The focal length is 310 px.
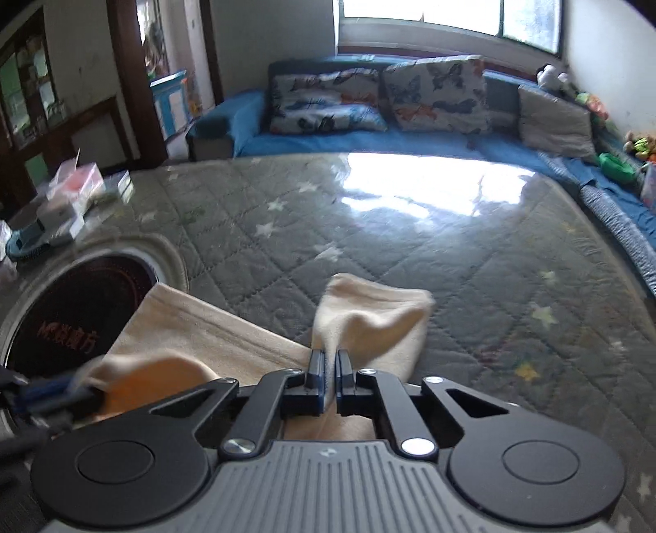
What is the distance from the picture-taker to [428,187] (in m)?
0.336

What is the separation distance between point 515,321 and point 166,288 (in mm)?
280

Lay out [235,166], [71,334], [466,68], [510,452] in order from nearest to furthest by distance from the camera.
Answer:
[510,452] → [71,334] → [235,166] → [466,68]

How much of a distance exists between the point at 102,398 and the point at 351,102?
1709 mm

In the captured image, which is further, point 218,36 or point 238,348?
point 218,36

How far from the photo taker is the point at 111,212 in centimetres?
36.0

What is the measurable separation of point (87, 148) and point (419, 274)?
2.719m

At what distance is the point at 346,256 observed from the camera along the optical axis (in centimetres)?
25.8

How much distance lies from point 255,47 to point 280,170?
174.2cm

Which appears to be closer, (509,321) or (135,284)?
(509,321)

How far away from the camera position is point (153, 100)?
1.847 metres

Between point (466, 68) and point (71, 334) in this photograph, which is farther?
point (466, 68)

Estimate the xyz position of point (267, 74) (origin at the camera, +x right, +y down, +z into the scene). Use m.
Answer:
(-0.390, -1.331, 1.561)

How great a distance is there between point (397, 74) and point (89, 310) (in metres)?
1.751

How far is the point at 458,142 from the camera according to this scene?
131.6 centimetres

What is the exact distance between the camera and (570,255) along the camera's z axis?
0.810ft

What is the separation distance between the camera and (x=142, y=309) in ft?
0.717

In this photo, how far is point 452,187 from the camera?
0.337 meters

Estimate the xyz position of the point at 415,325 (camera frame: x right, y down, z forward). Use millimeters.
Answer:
(53, 26, 181)

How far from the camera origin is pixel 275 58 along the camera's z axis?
148.8cm

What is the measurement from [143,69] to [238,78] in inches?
37.60

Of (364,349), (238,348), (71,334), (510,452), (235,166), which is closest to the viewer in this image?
(510,452)

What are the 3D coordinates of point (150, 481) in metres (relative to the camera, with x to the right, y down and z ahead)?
(-0.032, 0.036, 0.039)
